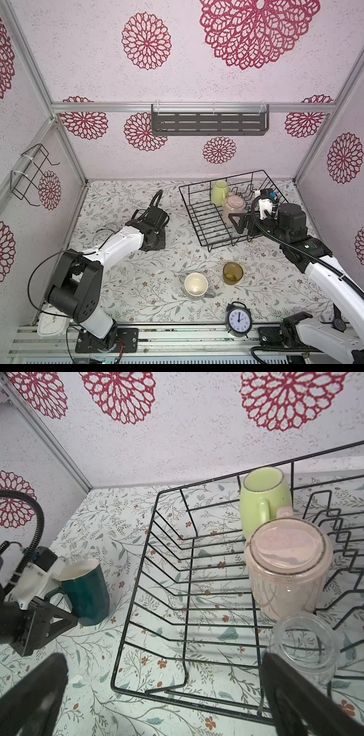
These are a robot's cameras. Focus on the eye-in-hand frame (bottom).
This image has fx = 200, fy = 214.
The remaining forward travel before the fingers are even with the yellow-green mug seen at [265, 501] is 23.0 cm.
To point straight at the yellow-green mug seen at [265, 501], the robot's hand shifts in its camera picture up.
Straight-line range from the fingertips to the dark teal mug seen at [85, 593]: 32.0 cm.
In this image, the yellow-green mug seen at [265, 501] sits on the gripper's right.
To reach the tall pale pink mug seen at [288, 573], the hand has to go right.
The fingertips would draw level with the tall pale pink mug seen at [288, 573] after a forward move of 11.0 cm.
